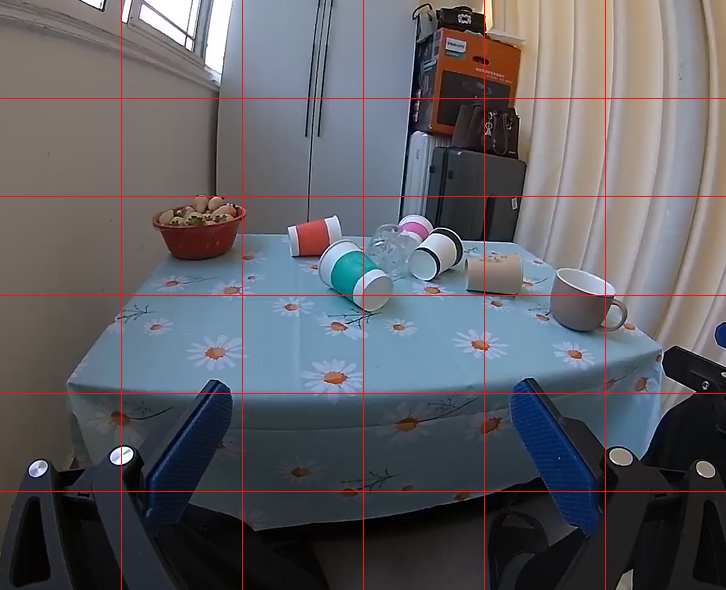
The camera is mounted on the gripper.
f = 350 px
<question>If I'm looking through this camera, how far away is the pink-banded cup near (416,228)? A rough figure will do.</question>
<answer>Its depth is about 66 centimeters.</answer>
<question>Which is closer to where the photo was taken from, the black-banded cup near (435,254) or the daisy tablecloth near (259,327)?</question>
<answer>That would be the daisy tablecloth.</answer>
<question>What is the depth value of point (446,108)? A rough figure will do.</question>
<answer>That's 144 centimeters.</answer>
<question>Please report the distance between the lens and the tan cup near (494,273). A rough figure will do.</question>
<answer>Somewhere near 53 centimeters.</answer>
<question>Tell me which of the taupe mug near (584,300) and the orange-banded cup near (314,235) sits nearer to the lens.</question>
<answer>Going with the taupe mug.</answer>
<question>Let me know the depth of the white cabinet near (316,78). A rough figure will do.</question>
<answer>It's roughly 153 centimeters from the lens.</answer>
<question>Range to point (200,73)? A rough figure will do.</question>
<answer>Close to 122 centimeters.</answer>
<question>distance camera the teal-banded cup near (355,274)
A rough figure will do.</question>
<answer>46 centimeters from the camera.</answer>
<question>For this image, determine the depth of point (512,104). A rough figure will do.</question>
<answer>Roughly 145 centimeters from the viewpoint.</answer>
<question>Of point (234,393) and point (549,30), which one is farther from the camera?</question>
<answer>Point (549,30), it's more distant.</answer>
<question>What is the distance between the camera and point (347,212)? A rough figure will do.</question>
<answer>Maybe 188 centimeters.</answer>
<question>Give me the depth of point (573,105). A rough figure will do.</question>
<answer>Roughly 103 centimeters from the viewpoint.</answer>
